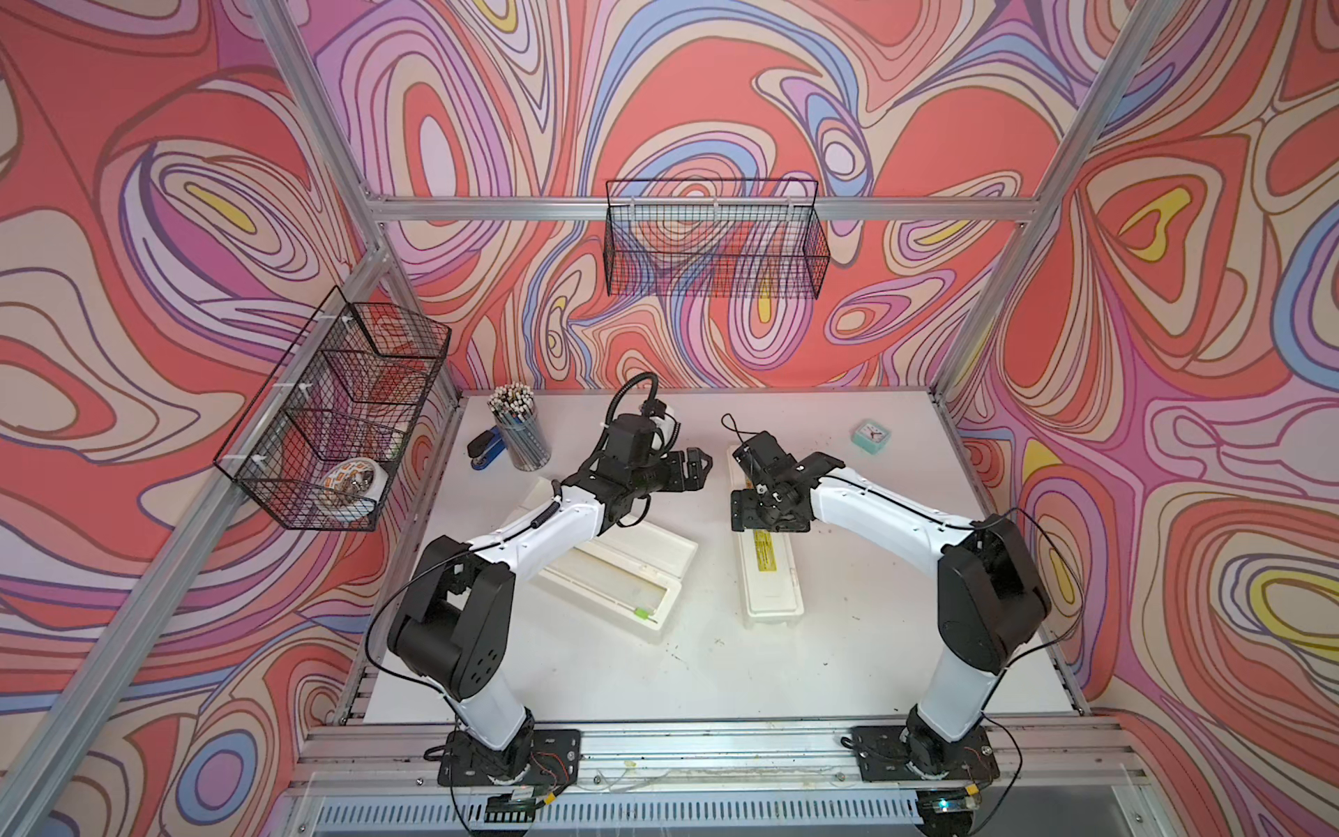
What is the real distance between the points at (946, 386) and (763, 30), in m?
0.85
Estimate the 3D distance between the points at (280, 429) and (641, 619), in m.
0.57
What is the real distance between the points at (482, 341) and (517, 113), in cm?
48.4
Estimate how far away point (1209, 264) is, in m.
0.64
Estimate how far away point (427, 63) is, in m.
0.76
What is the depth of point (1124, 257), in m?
0.76
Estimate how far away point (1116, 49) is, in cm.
73.9
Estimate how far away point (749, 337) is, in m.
1.16
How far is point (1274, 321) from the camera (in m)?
0.57
